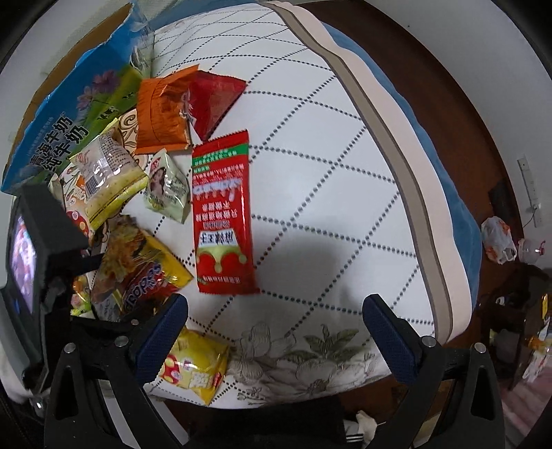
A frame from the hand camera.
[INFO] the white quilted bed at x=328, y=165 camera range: 170 millimeters
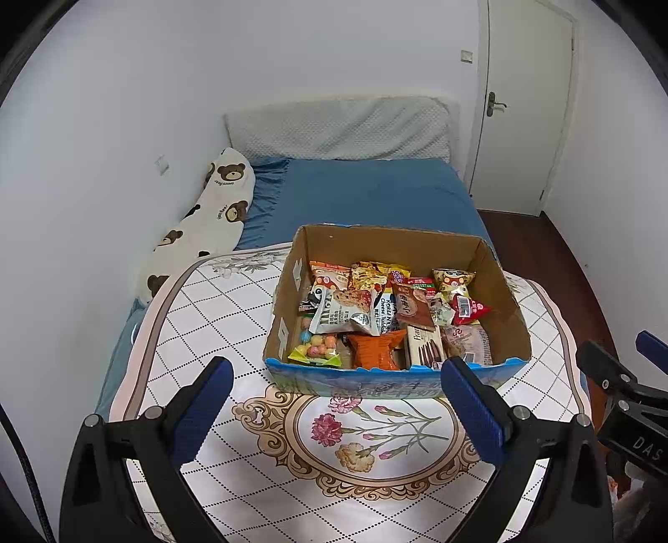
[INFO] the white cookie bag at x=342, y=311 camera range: 354 millimeters
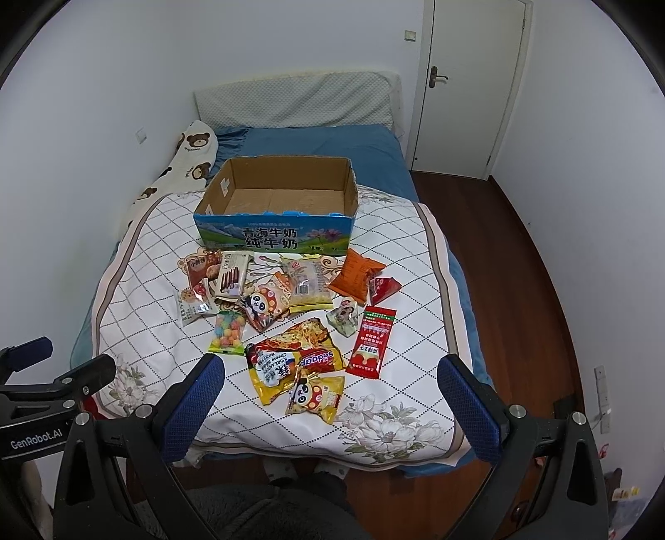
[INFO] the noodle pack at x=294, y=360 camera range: 438 millimeters
